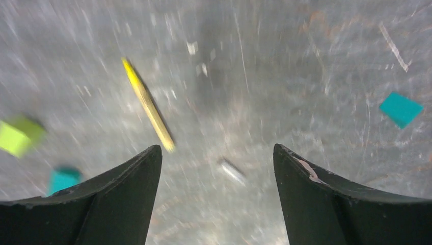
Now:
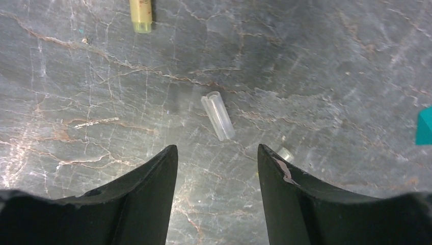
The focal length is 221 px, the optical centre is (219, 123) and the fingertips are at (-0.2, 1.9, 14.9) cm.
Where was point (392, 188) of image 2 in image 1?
[418, 169]
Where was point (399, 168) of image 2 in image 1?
[406, 151]
